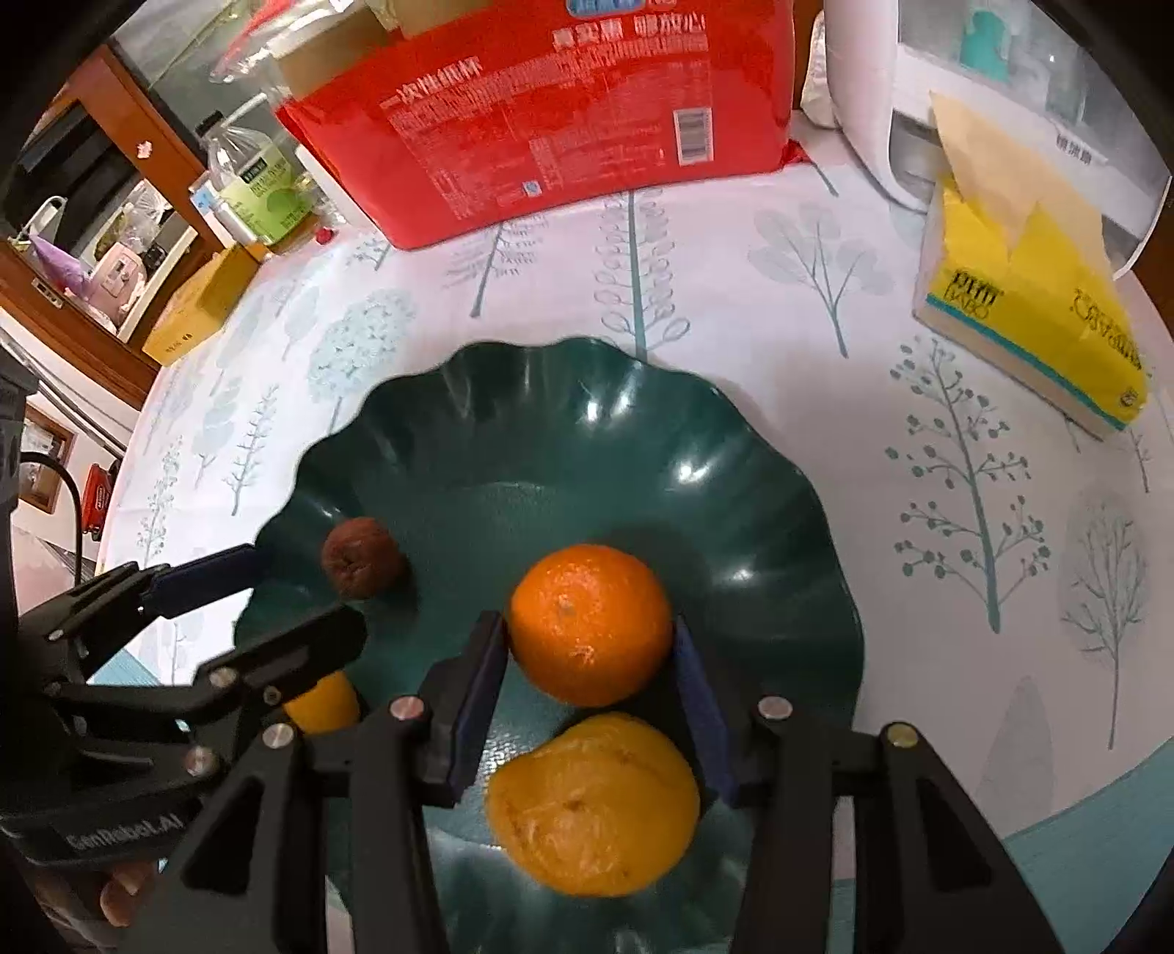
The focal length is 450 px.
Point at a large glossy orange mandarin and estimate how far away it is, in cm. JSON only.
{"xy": [588, 610], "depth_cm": 10.5}
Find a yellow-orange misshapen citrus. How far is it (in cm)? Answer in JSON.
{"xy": [593, 813], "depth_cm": 8.2}
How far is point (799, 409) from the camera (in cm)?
15.6
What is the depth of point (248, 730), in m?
0.067
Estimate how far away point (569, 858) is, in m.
0.080
